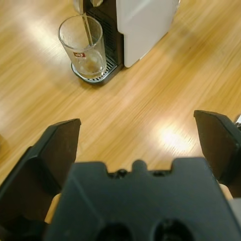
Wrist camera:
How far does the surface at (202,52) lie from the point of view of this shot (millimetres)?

386mm.

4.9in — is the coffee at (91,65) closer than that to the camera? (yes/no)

No.

